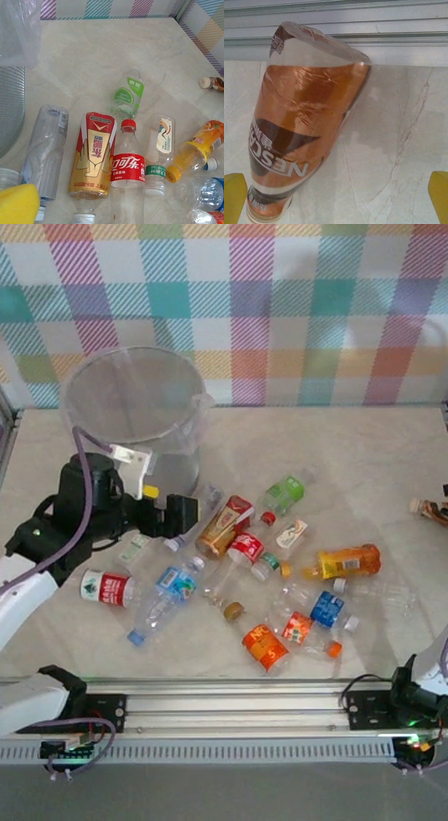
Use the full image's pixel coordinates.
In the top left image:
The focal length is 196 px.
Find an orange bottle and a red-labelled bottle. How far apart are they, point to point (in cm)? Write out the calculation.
Orange bottle: pixel (197, 149), depth ~ 40.4 cm
Red-labelled bottle: pixel (126, 166), depth ~ 32.4 cm
Offset in the image plane ~ 14.4 cm
Depth offset = 40.4 - 32.4 = 8.0 cm
Total distance = sqrt(offset in the image plane**2 + depth offset**2) = sqrt(14.4**2 + 8.0**2) = 16.5 cm
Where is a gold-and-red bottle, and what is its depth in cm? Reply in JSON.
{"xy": [93, 154], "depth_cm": 30.8}
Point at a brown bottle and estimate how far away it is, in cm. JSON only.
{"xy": [222, 83], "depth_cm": 60.9}
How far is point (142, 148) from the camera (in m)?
0.403
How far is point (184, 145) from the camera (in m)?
0.423
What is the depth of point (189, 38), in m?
0.750
